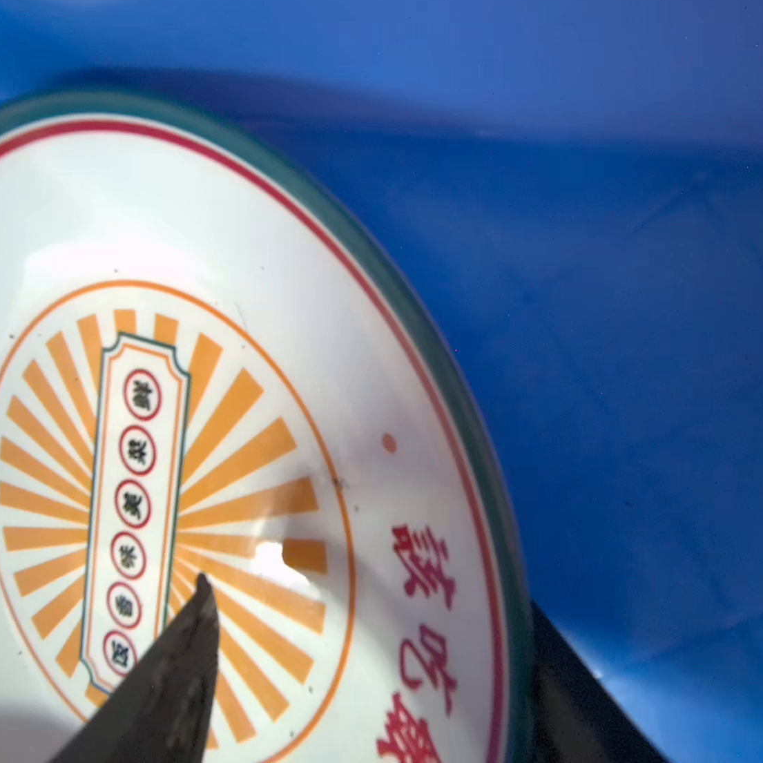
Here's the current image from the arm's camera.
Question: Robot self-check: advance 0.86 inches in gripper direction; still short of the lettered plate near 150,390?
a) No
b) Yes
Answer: b

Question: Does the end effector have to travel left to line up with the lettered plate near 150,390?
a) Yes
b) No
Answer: a

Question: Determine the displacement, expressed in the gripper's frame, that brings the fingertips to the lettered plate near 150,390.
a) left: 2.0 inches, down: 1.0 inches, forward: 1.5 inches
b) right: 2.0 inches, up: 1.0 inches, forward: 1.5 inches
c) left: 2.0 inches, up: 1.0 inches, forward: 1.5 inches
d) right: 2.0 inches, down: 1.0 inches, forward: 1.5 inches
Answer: c

